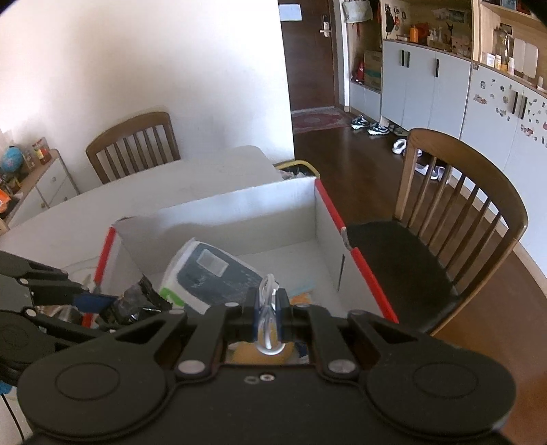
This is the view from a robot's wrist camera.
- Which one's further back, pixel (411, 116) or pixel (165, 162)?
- Pixel (411, 116).
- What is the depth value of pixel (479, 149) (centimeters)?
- Approx. 118.0 cm.
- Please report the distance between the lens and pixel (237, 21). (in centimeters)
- Approx. 85.7 cm.
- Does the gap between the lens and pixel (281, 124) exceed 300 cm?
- Nope.
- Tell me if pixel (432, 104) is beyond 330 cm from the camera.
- Nope.
